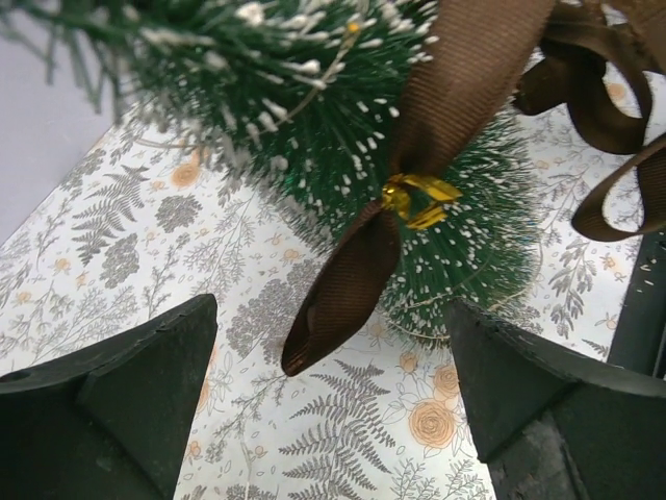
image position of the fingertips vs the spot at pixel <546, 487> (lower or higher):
Higher
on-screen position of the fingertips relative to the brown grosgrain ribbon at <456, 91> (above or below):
Below
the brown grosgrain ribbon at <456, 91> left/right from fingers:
Right by 2.5 centimeters
